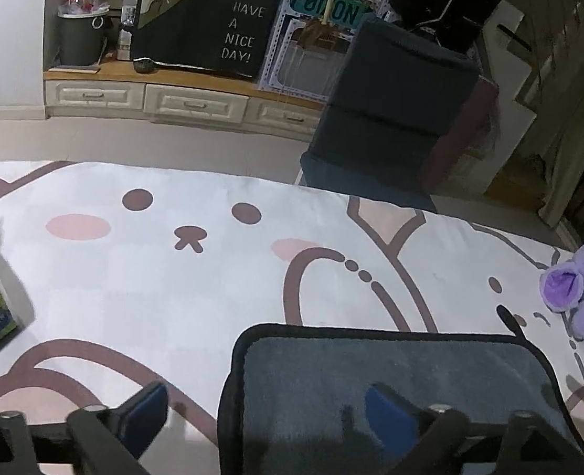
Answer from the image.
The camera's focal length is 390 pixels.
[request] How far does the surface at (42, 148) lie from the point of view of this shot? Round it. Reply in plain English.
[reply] The distance between the lens and the surface at (42, 148) is 143cm.
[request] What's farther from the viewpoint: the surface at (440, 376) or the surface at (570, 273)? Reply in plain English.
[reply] In this photo, of the surface at (440, 376) and the surface at (570, 273), the more distant one is the surface at (570, 273).
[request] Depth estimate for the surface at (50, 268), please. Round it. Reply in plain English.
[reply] The distance between the lens and the surface at (50, 268) is 22cm.
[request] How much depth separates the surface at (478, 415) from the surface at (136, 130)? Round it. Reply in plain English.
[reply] The additional distance from the camera to the surface at (136, 130), beyond the surface at (478, 415), is 146cm.
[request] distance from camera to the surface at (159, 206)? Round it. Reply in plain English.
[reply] The distance between the lens and the surface at (159, 206) is 29cm.
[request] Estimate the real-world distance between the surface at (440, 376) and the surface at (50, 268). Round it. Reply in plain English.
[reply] As the crow flies, the surface at (440, 376) to the surface at (50, 268) is 28cm.
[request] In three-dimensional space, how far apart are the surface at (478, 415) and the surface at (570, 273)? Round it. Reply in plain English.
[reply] The distance separating the surface at (478, 415) and the surface at (570, 273) is roughly 29cm.
